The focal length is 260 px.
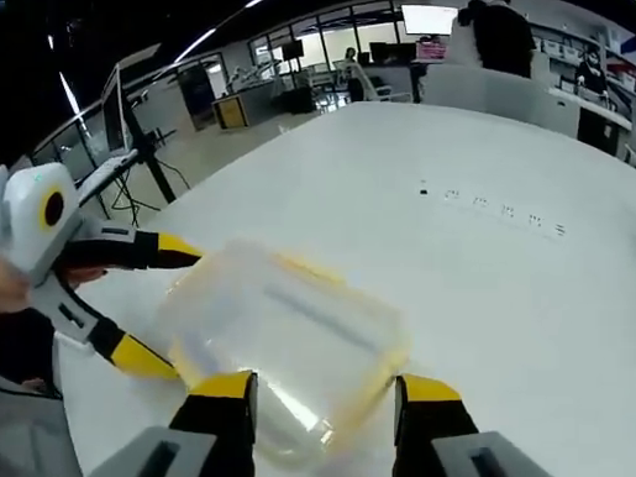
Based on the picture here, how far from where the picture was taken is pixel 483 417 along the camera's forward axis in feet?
0.406

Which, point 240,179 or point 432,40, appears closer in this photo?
point 240,179

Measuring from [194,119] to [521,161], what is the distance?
19.693 ft

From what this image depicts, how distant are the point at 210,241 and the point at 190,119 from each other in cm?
587.6

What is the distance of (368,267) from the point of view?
0.263 m

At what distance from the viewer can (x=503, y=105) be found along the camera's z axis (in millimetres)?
592

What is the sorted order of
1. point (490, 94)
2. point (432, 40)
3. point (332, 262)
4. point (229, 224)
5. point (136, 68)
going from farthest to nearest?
point (136, 68) > point (432, 40) > point (490, 94) > point (229, 224) > point (332, 262)

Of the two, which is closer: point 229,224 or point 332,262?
point 332,262

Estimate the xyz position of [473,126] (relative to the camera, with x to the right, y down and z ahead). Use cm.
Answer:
(41.4, -30.5, 55.7)

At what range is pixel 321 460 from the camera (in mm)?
125

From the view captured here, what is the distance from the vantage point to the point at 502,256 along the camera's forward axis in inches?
9.07

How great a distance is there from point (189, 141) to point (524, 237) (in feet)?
18.528

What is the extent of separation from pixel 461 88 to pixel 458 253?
740mm

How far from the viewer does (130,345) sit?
0.127 metres

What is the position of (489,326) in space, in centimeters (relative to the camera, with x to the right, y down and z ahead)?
(14.8, 7.5, 17.8)

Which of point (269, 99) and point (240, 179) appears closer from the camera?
point (240, 179)

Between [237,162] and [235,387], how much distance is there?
2.050ft

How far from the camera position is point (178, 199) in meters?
0.543

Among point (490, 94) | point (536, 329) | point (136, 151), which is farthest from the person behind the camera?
point (490, 94)

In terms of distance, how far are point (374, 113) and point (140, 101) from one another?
569.5 centimetres

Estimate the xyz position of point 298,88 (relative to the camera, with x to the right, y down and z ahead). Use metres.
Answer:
(-0.355, -2.636, 3.987)

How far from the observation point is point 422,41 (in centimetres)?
188.7

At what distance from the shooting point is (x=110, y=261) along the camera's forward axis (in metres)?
0.175
